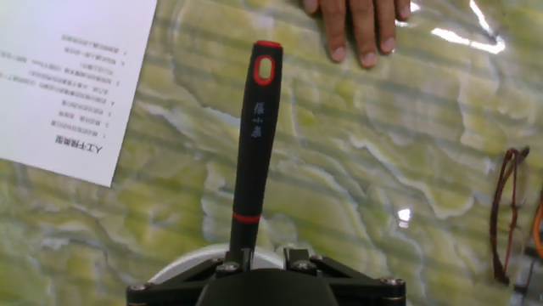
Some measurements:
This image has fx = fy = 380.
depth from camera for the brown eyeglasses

39.6 centimetres

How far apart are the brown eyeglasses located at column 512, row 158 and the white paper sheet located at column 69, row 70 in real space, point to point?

46.8 centimetres

